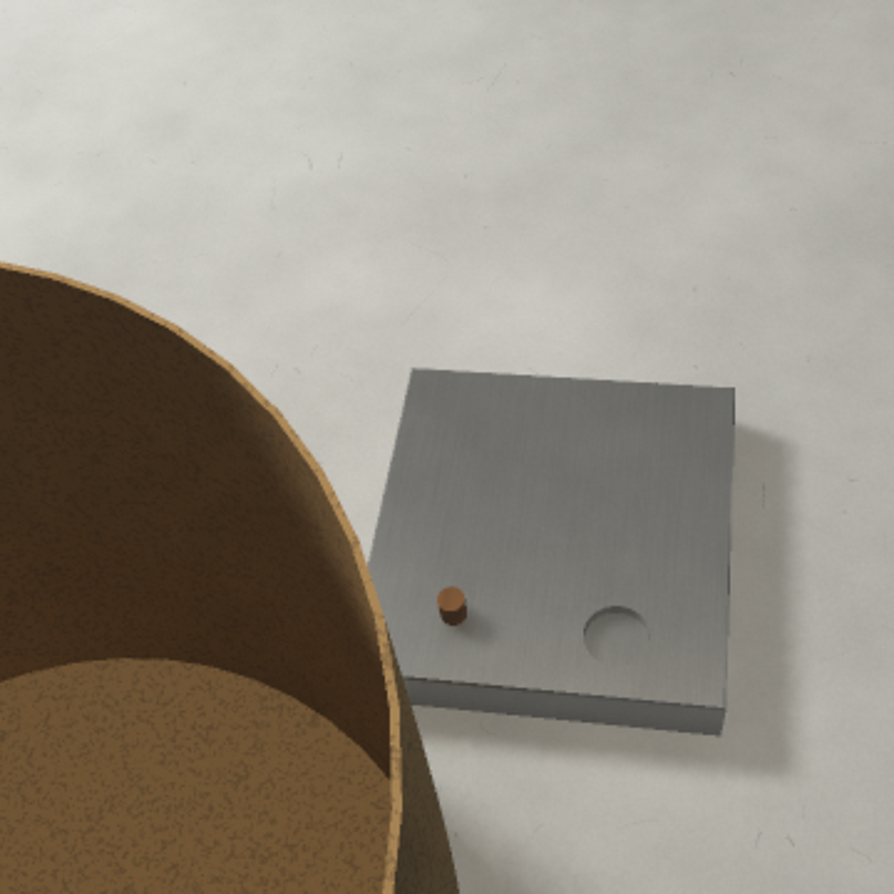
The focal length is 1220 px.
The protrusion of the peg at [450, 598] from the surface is 0.007m.
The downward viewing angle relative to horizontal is 54 deg.
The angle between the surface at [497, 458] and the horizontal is 0 deg.
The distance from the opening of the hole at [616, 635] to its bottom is 0.003m.
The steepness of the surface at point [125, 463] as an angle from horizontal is 89 deg.
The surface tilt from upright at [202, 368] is 1 deg.
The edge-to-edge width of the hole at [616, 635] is 0.015m.
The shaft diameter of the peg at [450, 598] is 0.006m.
